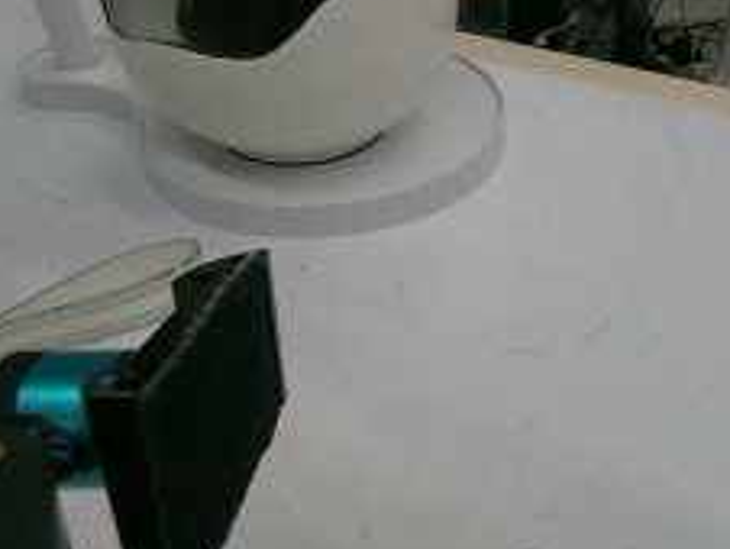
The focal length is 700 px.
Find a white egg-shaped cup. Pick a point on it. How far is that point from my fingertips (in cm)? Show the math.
Where the fingertips would meet: at (523, 373), depth ≈ 11.2 cm
White egg-shaped cup: at (298, 104), depth ≈ 24.6 cm
Ahead = object depth - fingertip depth = 24.6 - 11.2 = 13.4 cm
Right of the fingertips ≈ -6.8 cm
Down from the fingertips ≈ -8.6 cm
Straight-line distance = √(ahead² + right² + down²) = √(13.4² + (-6.8)² + (-8.6)²) = 17.3 cm
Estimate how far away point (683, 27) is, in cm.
195.2
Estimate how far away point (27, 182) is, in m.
0.304
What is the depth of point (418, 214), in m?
0.284
